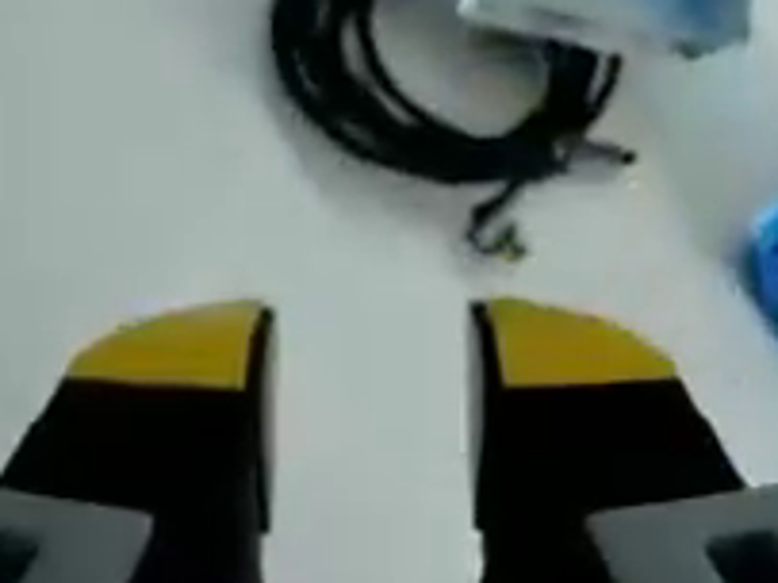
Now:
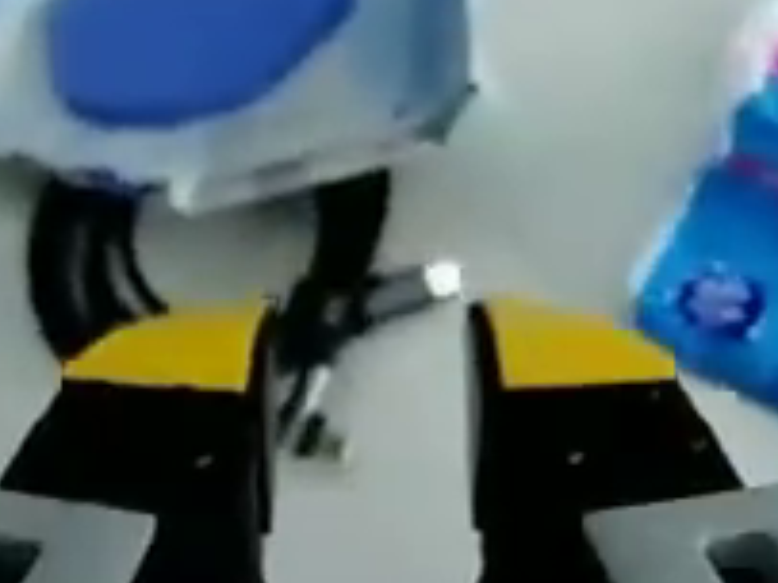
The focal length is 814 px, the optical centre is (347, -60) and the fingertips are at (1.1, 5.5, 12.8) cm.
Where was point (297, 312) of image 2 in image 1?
[521, 140]
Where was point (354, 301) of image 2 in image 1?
[570, 147]
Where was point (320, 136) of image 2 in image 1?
[596, 10]
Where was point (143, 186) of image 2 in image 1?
out of view
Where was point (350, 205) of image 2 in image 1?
[590, 74]
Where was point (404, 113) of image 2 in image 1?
[673, 26]
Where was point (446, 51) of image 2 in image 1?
out of view
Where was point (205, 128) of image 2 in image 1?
out of view
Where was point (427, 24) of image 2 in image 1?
out of view
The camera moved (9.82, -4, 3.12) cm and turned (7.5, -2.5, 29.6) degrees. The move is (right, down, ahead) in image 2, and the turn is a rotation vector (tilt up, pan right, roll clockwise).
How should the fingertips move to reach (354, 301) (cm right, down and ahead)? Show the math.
In image 1: (570, 147)
Lens distortion: significant, but it mostly cancels in the depth
Without the rotation = (570, 147) rotated by (-7.5, 2.5, -29.6) degrees = (720, 108)
Shift in x = 720 − 354 = 366 px
Pixels from centre = 720 − 347 = 373 px
Depth = (focal length × move right − pixels from centre × move ahead) / shift = (814 × 9.82 − 373 × 3.12) / 366 = (7993.48 − 1163.76) / 366 = 6829.72 / 366 = 18.7 cm
Right of the camera ≈ 0.2 cm
Down from the camera ≈ 8.9 cm
From the fingertips = (right, down, depth) − fingertips = (0.2, 8.9, 18.7) − (1.1, 5.5, 12.8) = (-0.9, 3.4, 5.9) cm
Would the fingertips close on that exact spot? no
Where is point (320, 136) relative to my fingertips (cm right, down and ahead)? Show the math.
In image 1: (596, 10)
Lens distortion: small
Without the rotation = (596, 10) rotated by (-7.5, 2.5, -29.6) degrees = (666, -30)
Shift in x = 666 − 320 = 346 px
Pixels from centre = 666 − 347 = 319 px
Depth = (focal length × move right − pixels from centre × move ahead) / shift = (814 × 9.82 − 319 × 3.12) / 346 = (7993.48 − 995.28) / 346 = 6998.2 / 346 = 20.2 cm
Right of the camera = (x − centre x) × depth / focal length = (320 − 347) × 20.2 / 814 = -0.7 cm
Down from the camera = (y − centre y) × depth / focal length = (136 − (-60)) × 20.2 / 814 = 4.9 cm
From the fingertips = (right, down, depth) − fingertips = (-0.7, 4.9, 20.2) − (1.1, 5.5, 12.8) = (-1.8, -0.6, 7.4) cm
Would the fingertips close on that exact spot? no
